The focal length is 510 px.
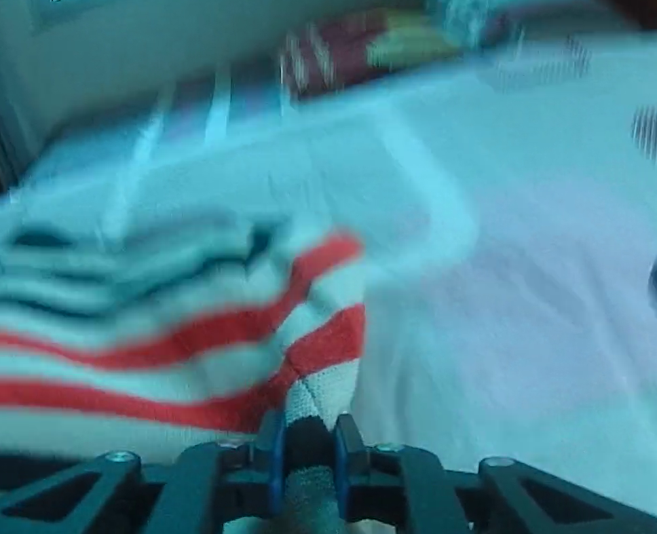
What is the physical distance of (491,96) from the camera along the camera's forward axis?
0.410m

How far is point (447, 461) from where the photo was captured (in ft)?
0.592

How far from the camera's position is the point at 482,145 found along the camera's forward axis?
356mm

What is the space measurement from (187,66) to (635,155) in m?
1.704

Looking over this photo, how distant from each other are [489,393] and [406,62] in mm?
1140

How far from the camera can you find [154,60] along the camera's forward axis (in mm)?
1667

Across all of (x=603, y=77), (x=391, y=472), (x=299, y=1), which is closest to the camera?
(x=391, y=472)

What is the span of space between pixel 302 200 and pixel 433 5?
1.490 metres

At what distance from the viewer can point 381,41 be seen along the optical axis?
50.19 inches

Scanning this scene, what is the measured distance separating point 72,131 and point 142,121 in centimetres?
30.8

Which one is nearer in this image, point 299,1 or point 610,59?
point 610,59

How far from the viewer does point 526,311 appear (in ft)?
0.764

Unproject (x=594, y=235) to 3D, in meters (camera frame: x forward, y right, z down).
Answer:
(0.265, 0.154, -0.021)

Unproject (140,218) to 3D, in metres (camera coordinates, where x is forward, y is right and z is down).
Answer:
(0.368, -0.143, -0.039)

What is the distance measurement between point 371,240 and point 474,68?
27.1 centimetres

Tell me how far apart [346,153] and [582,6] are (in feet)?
3.914

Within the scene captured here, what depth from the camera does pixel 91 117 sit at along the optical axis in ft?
5.385

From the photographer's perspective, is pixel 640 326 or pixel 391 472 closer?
pixel 391 472

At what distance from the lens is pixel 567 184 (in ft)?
0.998

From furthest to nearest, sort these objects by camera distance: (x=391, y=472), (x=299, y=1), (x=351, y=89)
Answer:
(x=299, y=1) > (x=351, y=89) > (x=391, y=472)

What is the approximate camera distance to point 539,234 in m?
0.273

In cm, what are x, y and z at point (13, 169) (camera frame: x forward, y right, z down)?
(162.2, -118.1, -39.1)

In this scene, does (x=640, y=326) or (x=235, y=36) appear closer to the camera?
(x=640, y=326)
